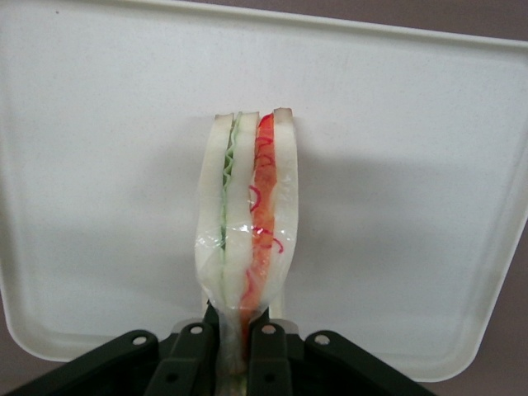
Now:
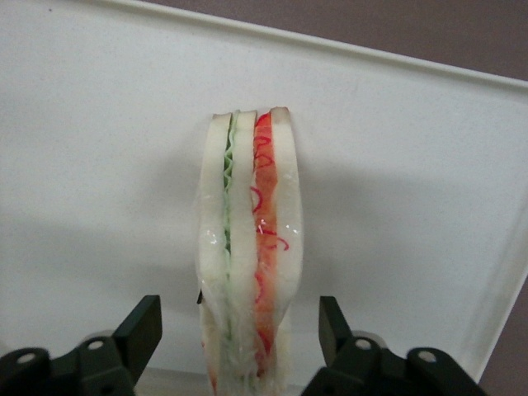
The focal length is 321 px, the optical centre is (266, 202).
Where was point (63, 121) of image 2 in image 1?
[77, 115]
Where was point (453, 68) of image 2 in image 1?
[438, 33]
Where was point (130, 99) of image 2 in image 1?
[136, 89]
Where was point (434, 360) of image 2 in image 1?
on the gripper
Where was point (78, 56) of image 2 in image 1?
[86, 53]
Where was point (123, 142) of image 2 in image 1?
[133, 130]
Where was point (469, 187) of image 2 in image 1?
[463, 148]
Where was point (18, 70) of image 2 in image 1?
[33, 71]
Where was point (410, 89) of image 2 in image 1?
[398, 57]
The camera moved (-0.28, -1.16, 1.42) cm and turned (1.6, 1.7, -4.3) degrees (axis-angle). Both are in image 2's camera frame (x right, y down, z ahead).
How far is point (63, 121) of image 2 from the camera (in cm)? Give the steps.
Match in image 1: (77, 115)
Lens distortion: small
With the camera's turn undone = (77, 115) rotated by (-1.6, -1.7, 4.3) degrees = (72, 109)
Parallax in y = 109 − 121 = -12 px
Pixels from centre = 109 − 202 = -93 px
Depth = (focal length × move down − pixels from centre × move ahead) / parallax = (321 × (-1.16) − (-93) × 1.42) / (-12) = (-372.36 − (-132.06)) / (-12) = -240.3 / (-12) = 20.0 cm
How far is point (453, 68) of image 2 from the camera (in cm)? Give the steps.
Match in image 1: (438, 33)
Lens distortion: small
With the camera's turn undone = (438, 33) rotated by (-1.6, -1.7, 4.3) degrees = (435, 59)
Parallax in x = 435 − 453 = -18 px
Pixels from centre = 435 − 266 = 169 px
Depth = (focal length × move right − pixels from centre × move ahead) / parallax = (321 × (-0.28) − 169 × 1.42) / (-18) = (-89.88 − 239.98) / (-18) = -329.86 / (-18) = 18.3 cm
